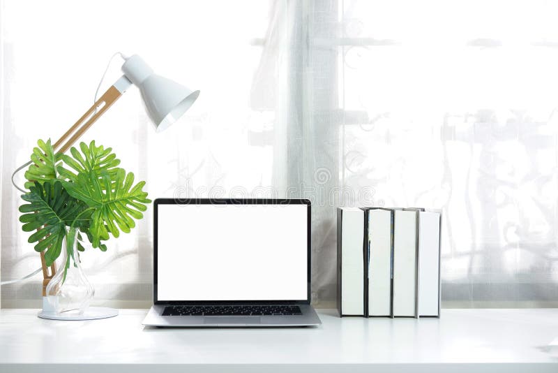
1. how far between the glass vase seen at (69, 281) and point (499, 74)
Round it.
Somewhere around 1.0 m.
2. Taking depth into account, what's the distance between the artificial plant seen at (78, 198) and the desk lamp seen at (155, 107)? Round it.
Roughly 0.2 m.
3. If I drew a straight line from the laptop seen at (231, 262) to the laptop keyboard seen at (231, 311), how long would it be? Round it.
0.1 m or so.
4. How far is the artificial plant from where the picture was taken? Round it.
1.4 m from the camera.
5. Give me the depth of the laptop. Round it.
Roughly 1.5 m from the viewpoint.
